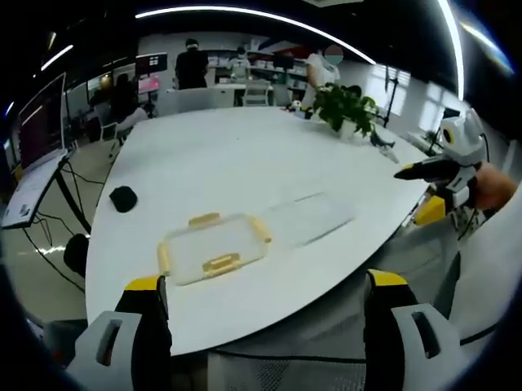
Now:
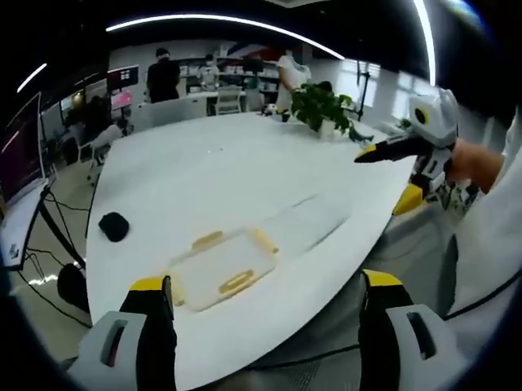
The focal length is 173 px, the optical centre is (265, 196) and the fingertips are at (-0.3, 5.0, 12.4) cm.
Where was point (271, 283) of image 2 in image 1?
[258, 271]
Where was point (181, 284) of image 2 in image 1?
[169, 257]
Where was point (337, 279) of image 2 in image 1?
[328, 279]
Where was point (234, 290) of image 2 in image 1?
[219, 270]
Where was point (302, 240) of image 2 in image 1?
[299, 234]
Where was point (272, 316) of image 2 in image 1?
[251, 303]
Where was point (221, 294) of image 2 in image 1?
[205, 272]
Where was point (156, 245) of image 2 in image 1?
[157, 219]
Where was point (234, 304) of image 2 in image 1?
[218, 284]
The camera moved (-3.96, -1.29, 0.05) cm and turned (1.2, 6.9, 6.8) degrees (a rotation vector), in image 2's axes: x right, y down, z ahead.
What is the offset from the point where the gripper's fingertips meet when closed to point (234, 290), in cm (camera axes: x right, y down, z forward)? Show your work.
In image 1: (219, 270)
Lens distortion: large, but it mostly cancels out here
Corrected for the turn = (219, 270) rotated by (-1.2, -6.9, -6.8) degrees = (205, 284)
Disparity in x = 205 - 234 = -29 px
Pixels from centre = 205 - 265 = -60 px
Depth = (focal length * move right - pixels from centre * move ahead) / disparity = (173 * (-3.96) - (-60) * 0.05) / (-29) = (-685.08 - (-3)) / (-29) = -682.08 / (-29) = 23.5 cm
Right of the camera ~ -4.7 cm
Down from the camera ~ 14.5 cm
From the fingertips = (right, down, depth) - fingertips = (-4.7, 14.5, 23.5) - (-0.3, 5.0, 12.4) = (-4.4, 9.5, 11.1) cm
Would the fingertips close on that exact spot? no
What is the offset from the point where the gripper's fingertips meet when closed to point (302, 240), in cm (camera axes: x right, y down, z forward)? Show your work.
In image 1: (299, 234)
Lens distortion: small
Corrected for the turn = (299, 234) rotated by (-1.2, -6.9, -6.8) degrees = (282, 234)
Disparity in x = 282 - 302 = -20 px
Pixels from centre = 282 - 265 = 17 px
Depth = (focal length * move right - pixels from centre * move ahead) / disparity = (173 * (-3.96) - 17 * 0.05) / (-20) = (-685.08 - 0.85) / (-20) = -685.93 / (-20) = 34.3 cm
Right of the camera ~ 7.6 cm
Down from the camera ~ 9.2 cm
From the fingertips = (right, down, depth) - fingertips = (7.6, 9.2, 34.3) - (-0.3, 5.0, 12.4) = (7.9, 4.2, 21.9) cm
Would the fingertips close on that exact spot? no
